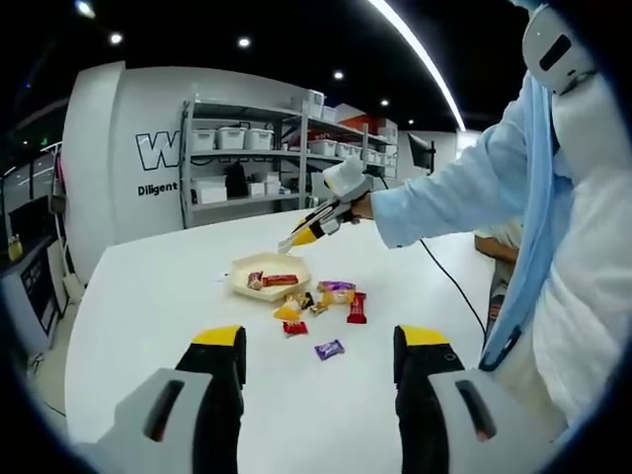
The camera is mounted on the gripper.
[INFO] the red bar at (355, 307) distance from viewpoint: 396 millimeters.
[INFO] the point at (411, 289) z distance from camera: 484 millimeters.
[INFO] d(the purple-wrapped candy at (329, 349), the red bar at (355, 307)): 118 millimeters.
[INFO] camera range to the purple-wrapped candy at (329, 349): 299 millimeters.
